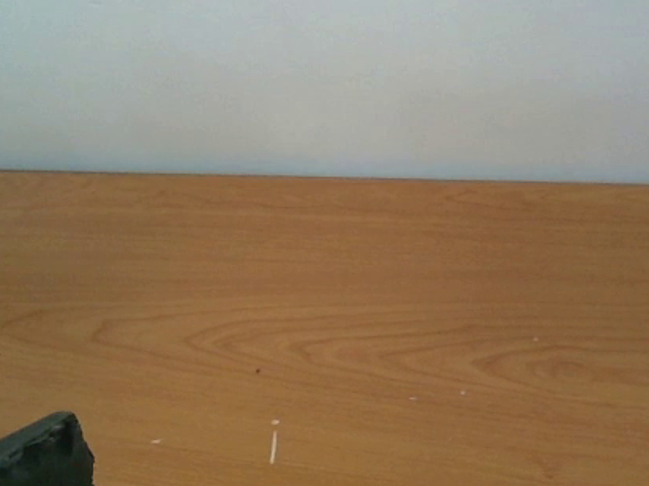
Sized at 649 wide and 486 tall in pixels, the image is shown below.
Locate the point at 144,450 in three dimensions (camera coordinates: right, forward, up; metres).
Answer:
(-0.132, 0.470, -0.153)

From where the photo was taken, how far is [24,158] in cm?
75.2

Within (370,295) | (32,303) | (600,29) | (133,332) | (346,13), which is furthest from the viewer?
(32,303)

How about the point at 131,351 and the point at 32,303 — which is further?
the point at 32,303

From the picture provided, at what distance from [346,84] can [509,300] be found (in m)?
0.228

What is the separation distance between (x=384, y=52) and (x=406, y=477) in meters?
0.322

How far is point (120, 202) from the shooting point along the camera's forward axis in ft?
2.218

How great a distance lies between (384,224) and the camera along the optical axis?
0.561 metres

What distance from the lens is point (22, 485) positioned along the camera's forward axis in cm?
8.3

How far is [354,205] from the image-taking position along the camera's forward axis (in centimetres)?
58.6

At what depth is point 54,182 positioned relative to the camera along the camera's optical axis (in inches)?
28.84

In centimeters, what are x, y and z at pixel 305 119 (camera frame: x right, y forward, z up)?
(-1.6, 57.7, 11.5)

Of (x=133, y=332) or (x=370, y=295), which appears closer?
(x=370, y=295)

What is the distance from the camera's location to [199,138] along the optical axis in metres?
0.638

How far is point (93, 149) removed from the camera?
0.701 meters

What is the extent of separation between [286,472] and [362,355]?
101mm

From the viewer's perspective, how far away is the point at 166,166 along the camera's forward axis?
2.262ft

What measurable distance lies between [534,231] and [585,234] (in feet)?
0.136

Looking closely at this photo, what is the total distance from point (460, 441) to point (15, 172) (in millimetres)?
617

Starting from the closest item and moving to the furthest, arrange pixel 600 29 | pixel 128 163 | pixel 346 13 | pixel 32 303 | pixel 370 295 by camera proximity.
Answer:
pixel 600 29 → pixel 346 13 → pixel 370 295 → pixel 32 303 → pixel 128 163

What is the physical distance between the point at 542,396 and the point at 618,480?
7.1cm

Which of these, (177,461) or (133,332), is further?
(133,332)

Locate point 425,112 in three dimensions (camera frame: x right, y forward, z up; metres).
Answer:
(0.089, 0.532, 0.113)
